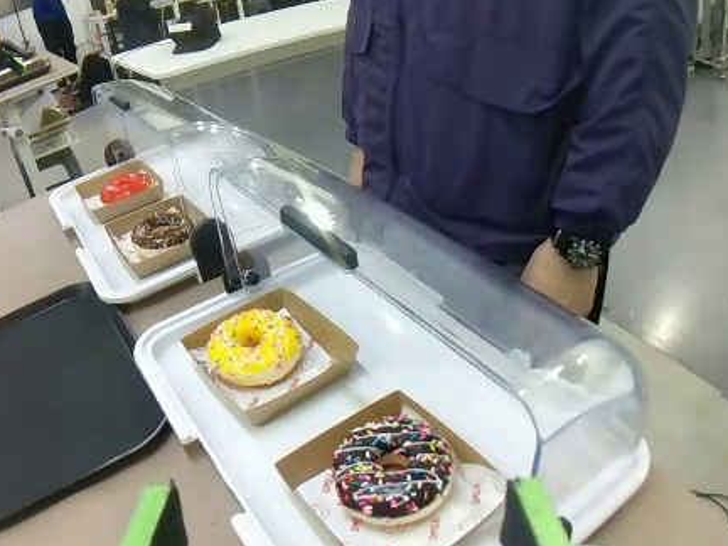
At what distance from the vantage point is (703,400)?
4.706ft

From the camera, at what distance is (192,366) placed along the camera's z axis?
607 mm

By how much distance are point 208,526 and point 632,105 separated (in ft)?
1.750

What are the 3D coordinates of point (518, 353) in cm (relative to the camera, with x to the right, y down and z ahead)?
(8.9, 4.5, 34.0)

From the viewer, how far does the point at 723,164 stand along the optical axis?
2.583 meters

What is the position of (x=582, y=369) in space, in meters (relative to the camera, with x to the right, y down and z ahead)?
(0.129, 0.055, 0.338)

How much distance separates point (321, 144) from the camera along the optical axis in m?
2.954

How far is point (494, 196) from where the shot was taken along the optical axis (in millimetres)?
672

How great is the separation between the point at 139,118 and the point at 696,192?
7.869ft

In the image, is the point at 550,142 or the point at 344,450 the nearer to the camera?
the point at 344,450

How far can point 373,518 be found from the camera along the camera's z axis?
0.419 meters

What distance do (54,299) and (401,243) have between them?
54.5 centimetres

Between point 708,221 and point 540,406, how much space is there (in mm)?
2312

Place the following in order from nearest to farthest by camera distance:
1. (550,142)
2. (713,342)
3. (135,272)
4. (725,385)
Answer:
(550,142) < (135,272) < (725,385) < (713,342)

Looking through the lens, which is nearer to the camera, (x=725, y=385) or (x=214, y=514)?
(x=214, y=514)

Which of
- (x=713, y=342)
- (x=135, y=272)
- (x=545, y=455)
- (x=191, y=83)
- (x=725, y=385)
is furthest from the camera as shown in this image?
(x=191, y=83)

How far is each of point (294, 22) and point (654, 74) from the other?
187.6cm

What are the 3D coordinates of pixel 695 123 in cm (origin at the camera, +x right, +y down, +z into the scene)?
(186.0, -84.7, 299.4)

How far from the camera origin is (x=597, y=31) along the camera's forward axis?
0.525 meters

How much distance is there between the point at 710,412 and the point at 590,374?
53.09 inches

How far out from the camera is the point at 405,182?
2.547ft

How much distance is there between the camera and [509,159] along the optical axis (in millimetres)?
639

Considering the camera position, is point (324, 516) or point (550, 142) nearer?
point (324, 516)
